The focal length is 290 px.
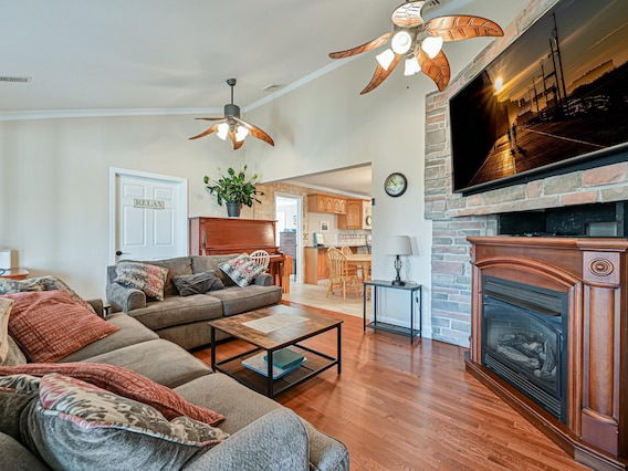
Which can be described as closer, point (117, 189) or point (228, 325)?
point (228, 325)

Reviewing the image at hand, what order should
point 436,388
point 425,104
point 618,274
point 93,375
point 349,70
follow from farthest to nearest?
1. point 349,70
2. point 425,104
3. point 436,388
4. point 618,274
5. point 93,375

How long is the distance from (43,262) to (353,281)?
4299 millimetres

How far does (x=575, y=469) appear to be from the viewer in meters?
1.40

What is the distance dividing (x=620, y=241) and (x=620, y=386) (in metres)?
0.68

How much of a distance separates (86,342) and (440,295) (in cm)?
303

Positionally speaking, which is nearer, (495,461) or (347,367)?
(495,461)

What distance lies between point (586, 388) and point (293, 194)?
5.70m

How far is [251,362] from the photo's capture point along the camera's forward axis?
2.22 meters

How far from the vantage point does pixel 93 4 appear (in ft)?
7.44

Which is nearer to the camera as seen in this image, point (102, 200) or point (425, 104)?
point (425, 104)

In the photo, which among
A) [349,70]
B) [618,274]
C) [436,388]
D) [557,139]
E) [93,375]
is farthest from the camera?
[349,70]

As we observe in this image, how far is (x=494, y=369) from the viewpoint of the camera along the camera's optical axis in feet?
6.99

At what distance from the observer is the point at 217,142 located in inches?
204

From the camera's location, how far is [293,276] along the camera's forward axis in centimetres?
732

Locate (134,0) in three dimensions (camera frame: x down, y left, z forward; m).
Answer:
(-1.87, 1.42, 2.34)

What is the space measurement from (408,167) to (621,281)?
2294 mm

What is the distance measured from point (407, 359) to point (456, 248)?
48.4 inches

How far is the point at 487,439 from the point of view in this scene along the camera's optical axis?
1599mm

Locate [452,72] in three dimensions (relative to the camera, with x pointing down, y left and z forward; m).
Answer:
(-1.72, -1.46, 3.06)

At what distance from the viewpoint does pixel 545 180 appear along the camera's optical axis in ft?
5.94

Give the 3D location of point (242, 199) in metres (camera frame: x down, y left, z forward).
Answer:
(-0.62, 1.23, 5.08)

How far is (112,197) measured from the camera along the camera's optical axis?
407 centimetres
